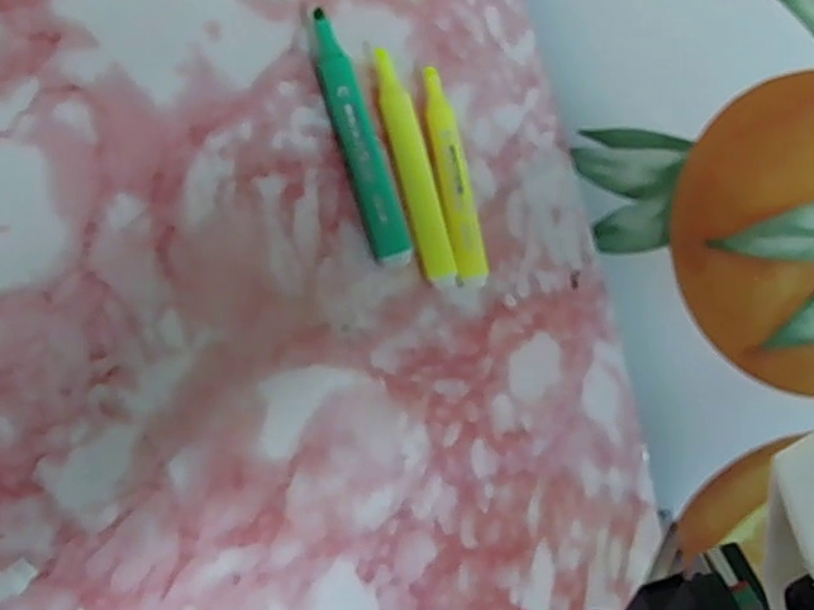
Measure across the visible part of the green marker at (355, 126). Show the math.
True size ≈ 12.2 cm
Endpoints: (319, 9), (398, 264)
Apparent size = √((398 - 319)² + (264 - 9)²) = 267 px
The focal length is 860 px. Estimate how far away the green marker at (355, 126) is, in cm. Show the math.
Distance from the camera = focal length · true size / apparent size = 860 · 12.2 / 267 = 39.3 cm
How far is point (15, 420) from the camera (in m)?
0.219
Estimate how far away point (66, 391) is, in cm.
23.6
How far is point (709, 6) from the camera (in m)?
0.611
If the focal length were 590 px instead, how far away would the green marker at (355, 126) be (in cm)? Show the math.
Distance from the camera = focal length · true size / apparent size = 590 · 12.2 / 267 = 27.0 cm
